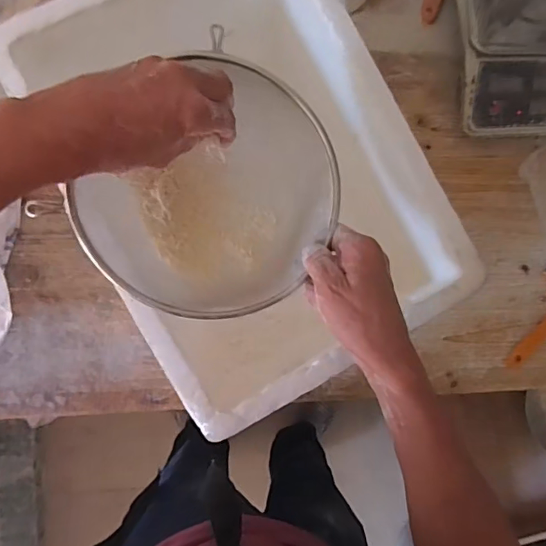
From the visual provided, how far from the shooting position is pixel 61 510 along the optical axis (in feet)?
4.406

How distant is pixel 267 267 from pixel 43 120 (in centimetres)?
21.0

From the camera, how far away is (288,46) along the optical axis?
0.720 meters

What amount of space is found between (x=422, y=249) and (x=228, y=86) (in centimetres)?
27.9

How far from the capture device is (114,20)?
0.523 m

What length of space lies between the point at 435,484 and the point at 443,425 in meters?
0.048

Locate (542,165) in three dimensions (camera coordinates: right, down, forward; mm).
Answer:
(441, -175, 744)

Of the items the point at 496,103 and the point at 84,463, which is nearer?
the point at 496,103

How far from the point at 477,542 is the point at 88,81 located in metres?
0.449

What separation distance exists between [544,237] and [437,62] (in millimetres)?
329

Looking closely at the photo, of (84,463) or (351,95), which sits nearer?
(351,95)

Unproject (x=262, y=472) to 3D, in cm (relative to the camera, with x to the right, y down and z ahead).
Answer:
(-1.2, 43.4, 105.1)

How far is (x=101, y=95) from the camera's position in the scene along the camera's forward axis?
1.162 feet

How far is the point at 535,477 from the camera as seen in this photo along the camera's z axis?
0.908m

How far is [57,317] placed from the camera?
74.8 cm

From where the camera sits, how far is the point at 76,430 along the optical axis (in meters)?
1.361

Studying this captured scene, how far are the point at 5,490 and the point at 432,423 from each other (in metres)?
1.331

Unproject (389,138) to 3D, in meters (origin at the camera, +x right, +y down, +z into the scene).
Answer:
(0.131, -0.145, 0.523)

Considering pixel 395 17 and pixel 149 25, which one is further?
pixel 395 17

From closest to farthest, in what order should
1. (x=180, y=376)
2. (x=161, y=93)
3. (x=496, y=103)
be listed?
1. (x=161, y=93)
2. (x=180, y=376)
3. (x=496, y=103)

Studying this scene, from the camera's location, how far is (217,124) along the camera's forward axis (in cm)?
38.6

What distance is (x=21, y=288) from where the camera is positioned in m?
0.747

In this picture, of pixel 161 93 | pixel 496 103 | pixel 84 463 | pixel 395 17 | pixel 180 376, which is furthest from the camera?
pixel 84 463
